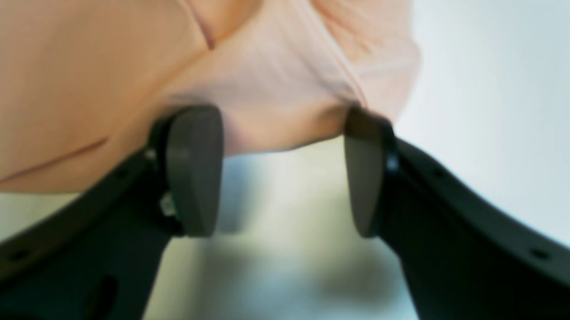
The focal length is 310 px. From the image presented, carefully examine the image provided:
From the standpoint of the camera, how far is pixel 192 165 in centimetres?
8.2

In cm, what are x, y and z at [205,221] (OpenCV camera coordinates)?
(-2.4, 1.8, 9.2)

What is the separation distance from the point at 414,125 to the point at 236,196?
0.075m

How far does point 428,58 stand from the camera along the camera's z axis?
11.4 cm

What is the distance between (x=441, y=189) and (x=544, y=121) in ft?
0.242

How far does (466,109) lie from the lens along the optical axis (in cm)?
11.4

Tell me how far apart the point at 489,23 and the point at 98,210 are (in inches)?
5.60

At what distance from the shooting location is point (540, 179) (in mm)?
110

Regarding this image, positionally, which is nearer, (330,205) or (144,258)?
(144,258)

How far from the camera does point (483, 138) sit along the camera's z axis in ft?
0.370

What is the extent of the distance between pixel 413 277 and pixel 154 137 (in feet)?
0.258

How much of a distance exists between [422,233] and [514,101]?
7.5 cm

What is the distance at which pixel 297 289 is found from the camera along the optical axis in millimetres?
123

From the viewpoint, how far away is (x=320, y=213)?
0.123 meters

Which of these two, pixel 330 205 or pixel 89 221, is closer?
pixel 89 221

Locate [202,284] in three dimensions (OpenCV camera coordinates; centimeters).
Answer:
(-3.4, 5.1, 12.9)

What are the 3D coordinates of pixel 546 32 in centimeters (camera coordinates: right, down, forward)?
(9.7, -4.7, 11.1)

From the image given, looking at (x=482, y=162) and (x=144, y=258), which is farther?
(x=482, y=162)

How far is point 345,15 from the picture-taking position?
10.9 centimetres

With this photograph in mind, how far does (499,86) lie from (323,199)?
7.8 centimetres

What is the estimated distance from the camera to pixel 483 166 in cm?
11.3
